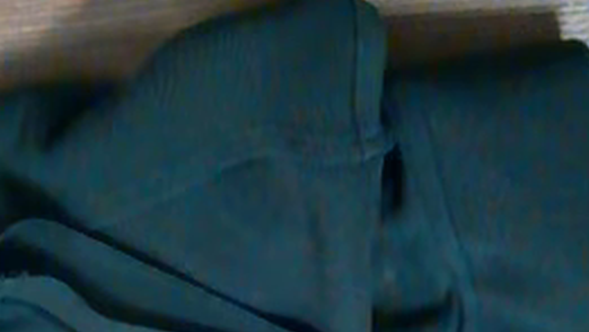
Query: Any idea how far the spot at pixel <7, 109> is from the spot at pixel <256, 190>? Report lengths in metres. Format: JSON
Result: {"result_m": 0.088}
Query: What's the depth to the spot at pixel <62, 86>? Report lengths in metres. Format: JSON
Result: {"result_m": 0.255}
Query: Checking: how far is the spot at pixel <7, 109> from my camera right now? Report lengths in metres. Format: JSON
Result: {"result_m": 0.243}
